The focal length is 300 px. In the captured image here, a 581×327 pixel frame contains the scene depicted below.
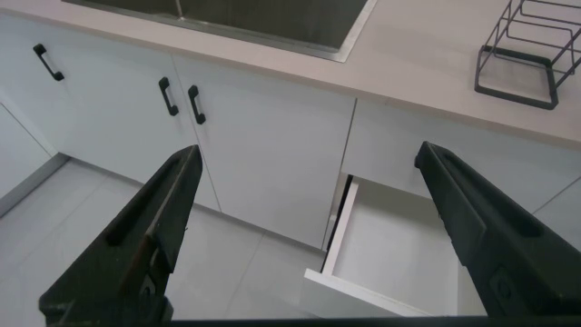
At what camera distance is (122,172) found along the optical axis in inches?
45.27

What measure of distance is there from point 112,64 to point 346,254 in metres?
0.735

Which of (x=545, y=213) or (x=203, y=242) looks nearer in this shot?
(x=545, y=213)

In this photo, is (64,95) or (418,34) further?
(64,95)

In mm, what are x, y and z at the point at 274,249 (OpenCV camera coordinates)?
(-54, 316, 1134)

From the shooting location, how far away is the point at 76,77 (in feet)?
2.618

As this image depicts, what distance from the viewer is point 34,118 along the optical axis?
1099mm

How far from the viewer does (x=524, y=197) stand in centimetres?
54.7

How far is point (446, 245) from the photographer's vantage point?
30.19 inches

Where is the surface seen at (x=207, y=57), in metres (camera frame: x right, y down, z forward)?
(-0.152, -0.204, 0.552)

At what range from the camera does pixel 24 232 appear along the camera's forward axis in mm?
1128

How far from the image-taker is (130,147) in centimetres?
97.2

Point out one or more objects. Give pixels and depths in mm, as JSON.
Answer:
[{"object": "open drawer", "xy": [390, 245], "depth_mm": 768}]

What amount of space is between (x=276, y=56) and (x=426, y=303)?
0.638 meters

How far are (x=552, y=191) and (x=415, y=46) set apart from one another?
1.219 feet

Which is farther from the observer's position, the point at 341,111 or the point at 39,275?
the point at 39,275

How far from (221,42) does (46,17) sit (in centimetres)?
42.5

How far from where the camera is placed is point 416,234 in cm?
78.4
